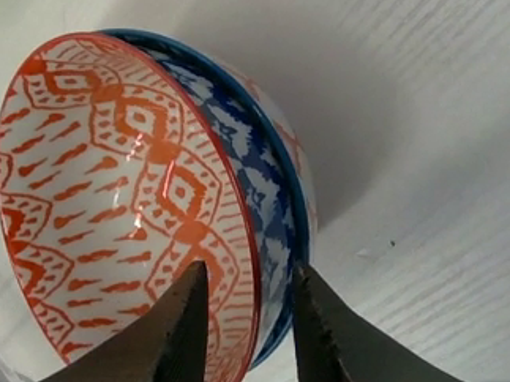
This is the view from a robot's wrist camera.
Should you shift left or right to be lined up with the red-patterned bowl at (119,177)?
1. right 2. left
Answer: 2
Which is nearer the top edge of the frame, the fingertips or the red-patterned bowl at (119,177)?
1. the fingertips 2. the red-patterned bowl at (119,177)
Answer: 2
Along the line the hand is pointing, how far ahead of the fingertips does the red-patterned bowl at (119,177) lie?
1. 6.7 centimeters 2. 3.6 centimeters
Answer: 1
